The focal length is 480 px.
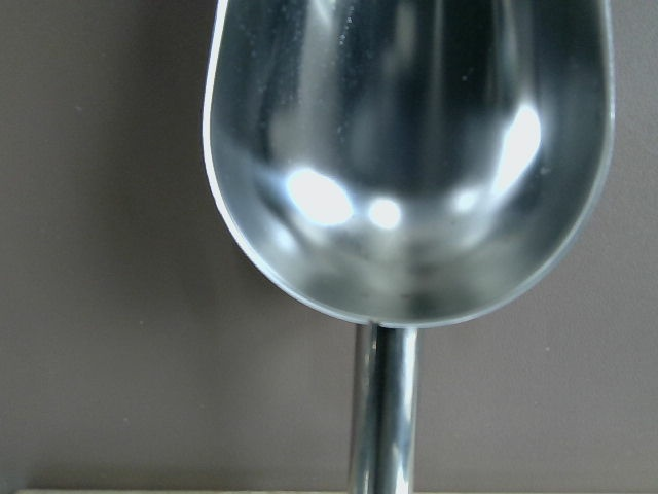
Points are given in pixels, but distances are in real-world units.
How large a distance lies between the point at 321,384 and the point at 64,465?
0.121m

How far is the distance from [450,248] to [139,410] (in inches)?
5.78

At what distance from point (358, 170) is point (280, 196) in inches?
0.87

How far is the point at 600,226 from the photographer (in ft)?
0.522

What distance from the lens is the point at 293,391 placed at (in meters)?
0.186

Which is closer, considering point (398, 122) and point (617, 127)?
point (398, 122)

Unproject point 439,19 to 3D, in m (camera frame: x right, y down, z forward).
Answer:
(0.029, -0.060, 0.126)

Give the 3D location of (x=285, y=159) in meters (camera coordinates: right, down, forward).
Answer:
(-0.012, -0.023, 0.124)

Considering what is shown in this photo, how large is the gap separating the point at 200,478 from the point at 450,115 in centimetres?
17.6

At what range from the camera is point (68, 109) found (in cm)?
16.0

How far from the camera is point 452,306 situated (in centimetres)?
11.4

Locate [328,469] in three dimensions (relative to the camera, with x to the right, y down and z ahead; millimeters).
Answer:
(-1, 92, 196)

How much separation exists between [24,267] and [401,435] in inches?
6.08

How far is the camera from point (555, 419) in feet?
0.596

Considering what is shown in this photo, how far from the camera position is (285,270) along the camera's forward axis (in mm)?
117

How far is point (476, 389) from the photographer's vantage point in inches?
7.09

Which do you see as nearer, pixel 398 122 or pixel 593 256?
pixel 398 122

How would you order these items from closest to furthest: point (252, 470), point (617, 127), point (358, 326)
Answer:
point (358, 326) → point (617, 127) → point (252, 470)

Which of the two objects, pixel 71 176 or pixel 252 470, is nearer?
pixel 71 176

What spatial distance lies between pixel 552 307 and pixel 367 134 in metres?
0.095

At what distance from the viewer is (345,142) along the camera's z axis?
0.127 m

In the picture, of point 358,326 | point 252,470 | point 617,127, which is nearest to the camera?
point 358,326

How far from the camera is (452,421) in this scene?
7.28 inches
